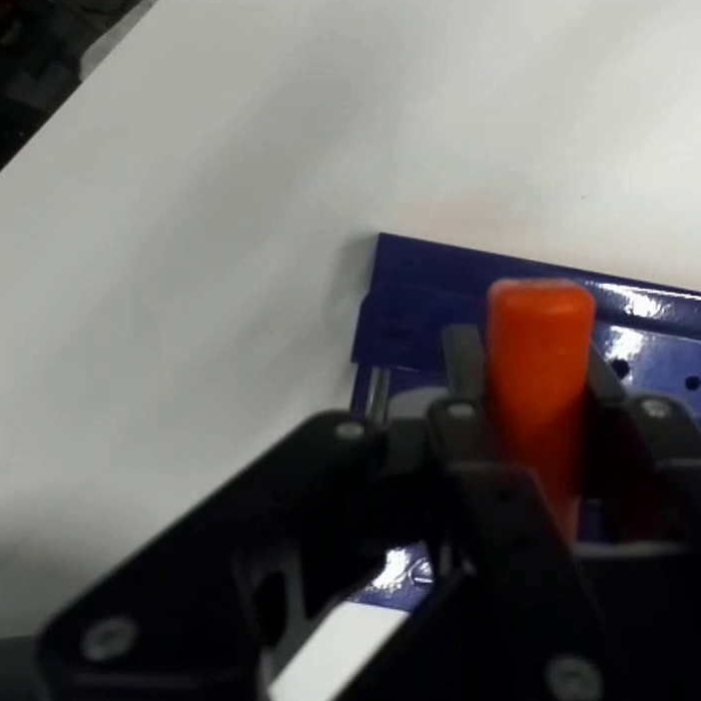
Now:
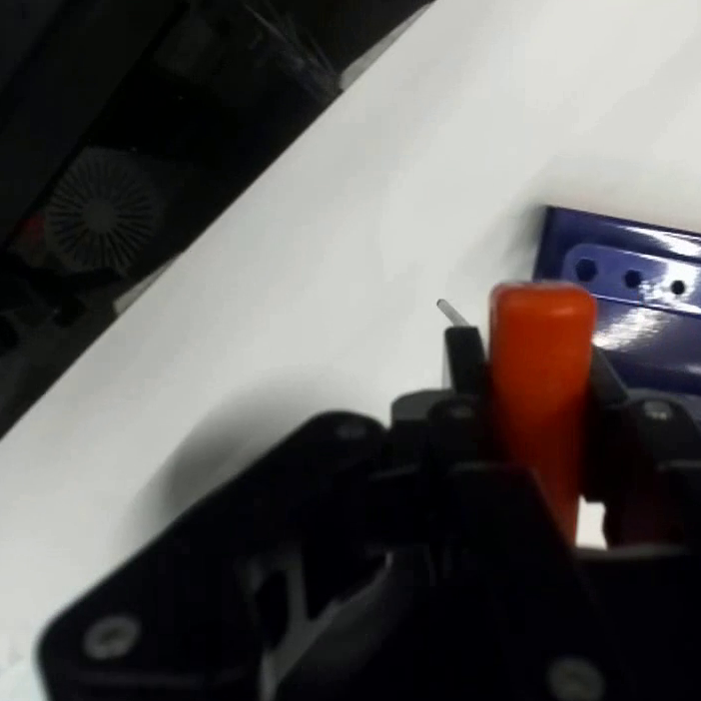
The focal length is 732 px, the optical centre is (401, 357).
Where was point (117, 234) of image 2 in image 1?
hidden
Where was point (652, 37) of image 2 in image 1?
out of view
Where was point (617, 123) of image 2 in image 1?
[477, 120]
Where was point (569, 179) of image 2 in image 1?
[412, 199]
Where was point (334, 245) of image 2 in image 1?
[71, 295]
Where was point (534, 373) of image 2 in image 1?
moved
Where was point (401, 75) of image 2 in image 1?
[163, 50]
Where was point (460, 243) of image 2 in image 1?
[257, 291]
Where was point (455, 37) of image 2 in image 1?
out of view
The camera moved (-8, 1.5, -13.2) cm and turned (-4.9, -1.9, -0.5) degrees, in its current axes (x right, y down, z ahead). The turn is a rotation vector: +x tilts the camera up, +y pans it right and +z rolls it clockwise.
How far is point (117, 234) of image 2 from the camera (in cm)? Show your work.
Same point in image 1: hidden, so can't triangulate
Depth ≈ 113.3 cm
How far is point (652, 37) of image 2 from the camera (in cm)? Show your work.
Same point in image 1: out of view, so can't triangulate
Depth ≈ 39.4 cm
